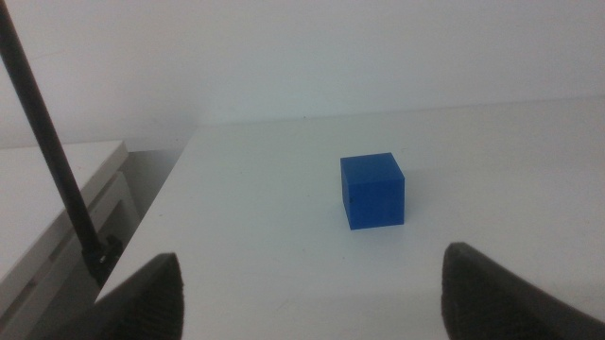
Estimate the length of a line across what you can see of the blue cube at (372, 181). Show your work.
Real size ≈ 6.7 cm
Edges: (369, 155), (378, 226)
Size in pixels = √((378 − 369)² + (226 − 155)²) = 72 px
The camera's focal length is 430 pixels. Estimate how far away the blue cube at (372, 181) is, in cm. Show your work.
Depth = focal length × real size / size in pixels = 430 × 6.7 / 72 = 40.0 cm
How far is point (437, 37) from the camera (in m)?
0.576
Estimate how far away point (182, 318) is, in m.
0.117
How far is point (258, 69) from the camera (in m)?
0.613
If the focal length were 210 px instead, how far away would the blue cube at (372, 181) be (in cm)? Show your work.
Depth = focal length × real size / size in pixels = 210 × 6.7 / 72 = 19.5 cm
